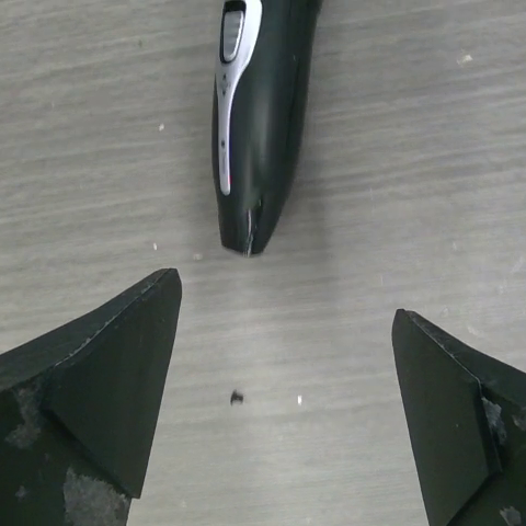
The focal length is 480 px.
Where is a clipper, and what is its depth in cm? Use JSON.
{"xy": [261, 121], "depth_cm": 18.8}
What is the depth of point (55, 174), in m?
0.232
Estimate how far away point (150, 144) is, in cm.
22.8
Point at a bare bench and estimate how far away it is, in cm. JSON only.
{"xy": [502, 144], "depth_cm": 22.0}
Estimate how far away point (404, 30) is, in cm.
21.3
